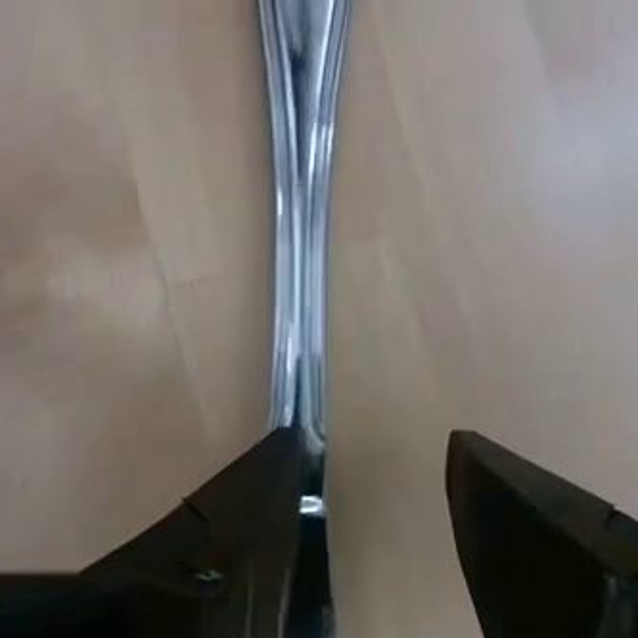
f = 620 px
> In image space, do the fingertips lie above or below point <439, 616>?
above
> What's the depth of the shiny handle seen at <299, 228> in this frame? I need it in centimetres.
11.7 centimeters
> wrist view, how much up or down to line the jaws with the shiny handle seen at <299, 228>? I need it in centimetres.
up: 3.7 centimeters
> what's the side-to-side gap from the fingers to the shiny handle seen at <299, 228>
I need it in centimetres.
left: 1.0 centimeters
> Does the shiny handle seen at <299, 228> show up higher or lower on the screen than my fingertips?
higher
